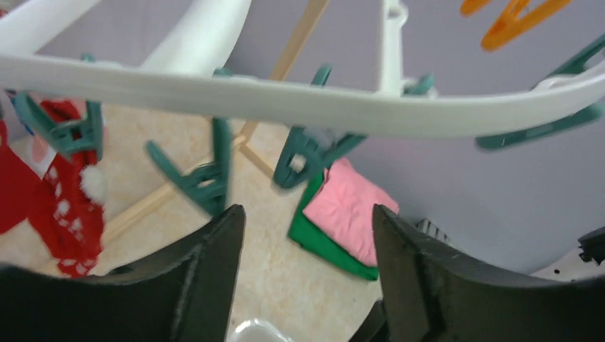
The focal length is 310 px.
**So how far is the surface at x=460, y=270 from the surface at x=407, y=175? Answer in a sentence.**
I'd say 773 mm.

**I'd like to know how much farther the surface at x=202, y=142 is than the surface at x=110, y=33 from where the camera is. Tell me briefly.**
130 mm more distance.

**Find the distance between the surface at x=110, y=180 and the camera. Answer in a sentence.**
The surface at x=110, y=180 sits about 510 mm away.

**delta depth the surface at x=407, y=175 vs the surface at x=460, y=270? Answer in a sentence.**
My estimate is 739 mm.

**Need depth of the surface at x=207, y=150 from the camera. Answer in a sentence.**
I'd say 639 mm.

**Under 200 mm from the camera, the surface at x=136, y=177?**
no

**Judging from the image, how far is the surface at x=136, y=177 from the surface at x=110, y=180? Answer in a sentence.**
The distance is about 40 mm.

